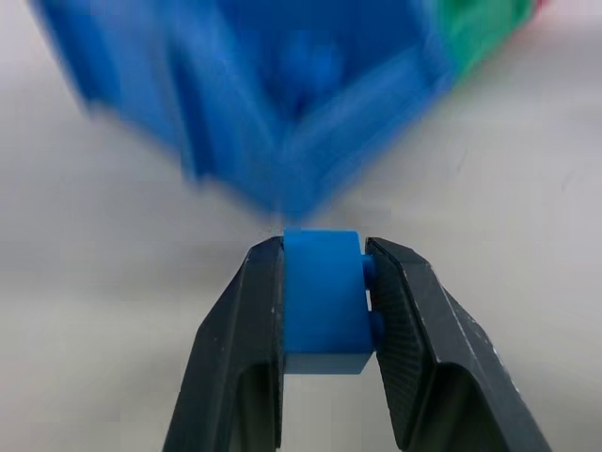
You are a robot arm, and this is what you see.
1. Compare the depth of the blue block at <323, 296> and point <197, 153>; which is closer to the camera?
blue block at <323, 296>
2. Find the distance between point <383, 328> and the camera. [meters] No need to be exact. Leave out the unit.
0.08
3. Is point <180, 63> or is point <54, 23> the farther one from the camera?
point <54, 23>
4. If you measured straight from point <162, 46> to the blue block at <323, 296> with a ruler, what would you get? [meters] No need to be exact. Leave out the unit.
0.10
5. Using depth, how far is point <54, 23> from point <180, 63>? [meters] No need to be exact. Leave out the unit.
0.09
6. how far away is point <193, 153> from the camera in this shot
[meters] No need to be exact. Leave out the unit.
0.14
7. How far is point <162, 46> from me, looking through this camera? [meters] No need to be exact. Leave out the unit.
0.12
